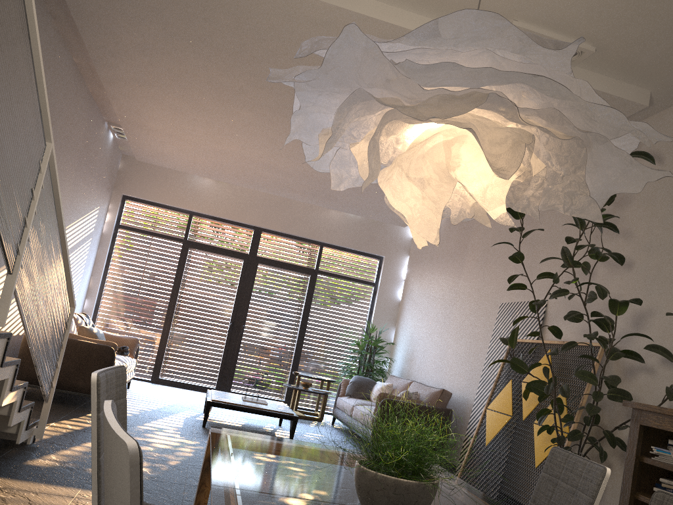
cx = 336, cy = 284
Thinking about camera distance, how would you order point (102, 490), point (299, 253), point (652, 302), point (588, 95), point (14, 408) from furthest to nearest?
1. point (299, 253)
2. point (652, 302)
3. point (14, 408)
4. point (102, 490)
5. point (588, 95)

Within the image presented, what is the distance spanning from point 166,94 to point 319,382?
5.62 metres

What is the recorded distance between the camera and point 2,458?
12.4 feet

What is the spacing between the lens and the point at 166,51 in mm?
5215

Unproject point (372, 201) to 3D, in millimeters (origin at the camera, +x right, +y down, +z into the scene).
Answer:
(544, -1260, 8839)

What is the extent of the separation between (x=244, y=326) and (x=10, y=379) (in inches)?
251

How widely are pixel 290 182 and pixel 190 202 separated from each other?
2.00 meters

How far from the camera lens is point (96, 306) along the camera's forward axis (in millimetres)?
9379

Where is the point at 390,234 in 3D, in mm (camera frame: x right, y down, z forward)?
(957, -895, 10402)

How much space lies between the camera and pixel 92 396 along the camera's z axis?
1.64 m

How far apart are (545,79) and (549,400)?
4.35m

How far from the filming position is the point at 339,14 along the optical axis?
4098 mm

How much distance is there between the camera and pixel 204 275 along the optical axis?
984 centimetres

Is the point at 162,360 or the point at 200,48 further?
the point at 162,360

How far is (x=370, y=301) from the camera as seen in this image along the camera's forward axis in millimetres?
10423

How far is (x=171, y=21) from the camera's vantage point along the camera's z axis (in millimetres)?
4662

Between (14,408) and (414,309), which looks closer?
(14,408)

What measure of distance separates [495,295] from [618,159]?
5.46 m

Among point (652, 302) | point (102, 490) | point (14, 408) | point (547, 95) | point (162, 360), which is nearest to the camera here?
point (547, 95)

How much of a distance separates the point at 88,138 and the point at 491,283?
534cm

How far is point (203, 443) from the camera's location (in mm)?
5538

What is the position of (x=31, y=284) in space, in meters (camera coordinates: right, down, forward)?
(-1.74, 0.00, 3.32)

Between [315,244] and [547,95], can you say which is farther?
[315,244]
